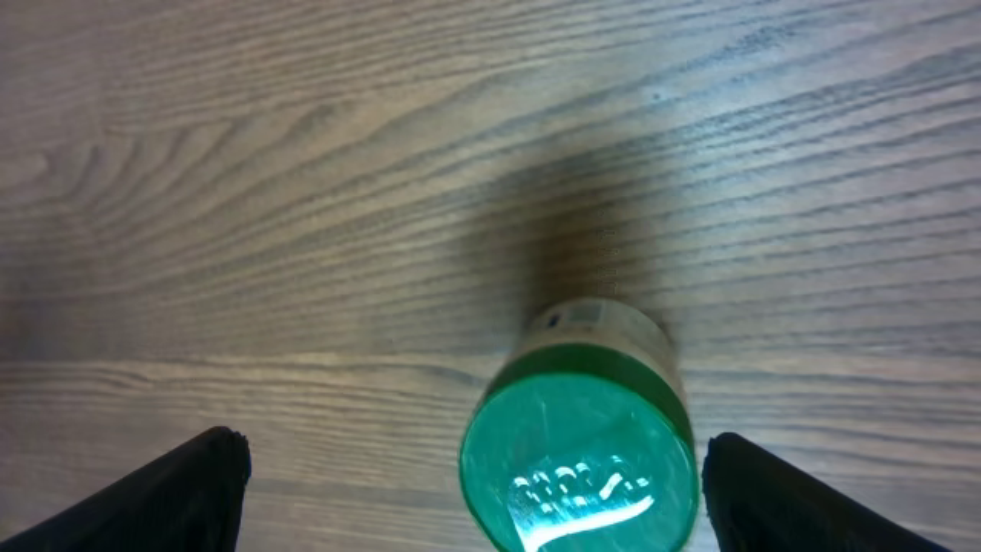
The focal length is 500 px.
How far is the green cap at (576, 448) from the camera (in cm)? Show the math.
Physical span: about 6.0 cm
Endpoints: (462, 448), (690, 448)
Apparent span = 690 - 462 = 228 px
Distance = focal length * physical span / apparent span = 500 * 6.0 / 228 = 13.2 cm
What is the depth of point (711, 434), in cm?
20.5
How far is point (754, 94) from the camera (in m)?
0.178
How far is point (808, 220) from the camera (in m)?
0.181
